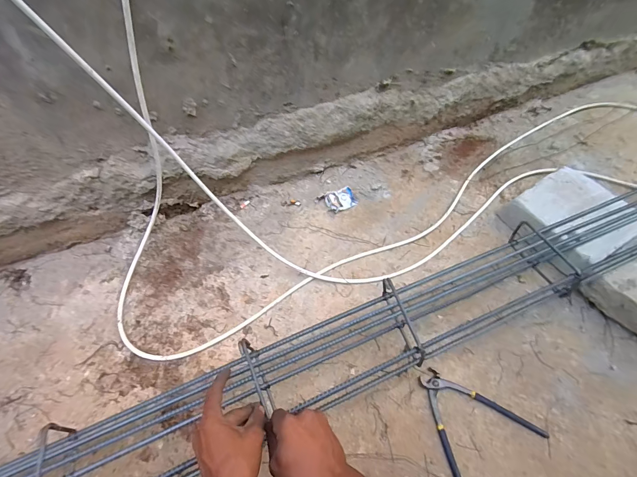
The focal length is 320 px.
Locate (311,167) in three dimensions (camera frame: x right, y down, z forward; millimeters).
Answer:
(-19, -194, 882)

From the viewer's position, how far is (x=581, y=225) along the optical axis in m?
0.697

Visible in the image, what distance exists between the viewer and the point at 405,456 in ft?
1.755

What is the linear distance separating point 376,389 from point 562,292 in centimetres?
37.7

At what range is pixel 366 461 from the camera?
1.756 ft

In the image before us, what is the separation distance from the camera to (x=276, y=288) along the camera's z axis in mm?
726

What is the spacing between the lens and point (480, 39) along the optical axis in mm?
799

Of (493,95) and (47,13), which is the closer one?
(47,13)

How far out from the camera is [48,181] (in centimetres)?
64.1

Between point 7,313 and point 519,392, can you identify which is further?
point 7,313

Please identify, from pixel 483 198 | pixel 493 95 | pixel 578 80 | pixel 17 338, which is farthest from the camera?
pixel 578 80

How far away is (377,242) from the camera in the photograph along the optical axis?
30.99 inches

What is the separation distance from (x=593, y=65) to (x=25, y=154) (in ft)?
5.162

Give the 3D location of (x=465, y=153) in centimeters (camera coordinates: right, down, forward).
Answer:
(43.8, -25.3, 96.2)

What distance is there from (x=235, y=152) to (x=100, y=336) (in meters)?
0.483

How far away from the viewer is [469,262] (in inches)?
25.90

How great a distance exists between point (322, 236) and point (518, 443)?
545 mm

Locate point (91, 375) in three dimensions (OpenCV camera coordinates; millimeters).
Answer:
(-441, 267, 627)

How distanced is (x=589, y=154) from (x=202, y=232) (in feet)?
3.627

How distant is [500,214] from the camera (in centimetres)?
81.9

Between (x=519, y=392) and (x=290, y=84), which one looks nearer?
(x=519, y=392)

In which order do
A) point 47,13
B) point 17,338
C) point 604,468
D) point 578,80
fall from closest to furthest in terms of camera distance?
point 47,13 → point 604,468 → point 17,338 → point 578,80

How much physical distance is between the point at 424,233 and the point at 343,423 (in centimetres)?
46.2
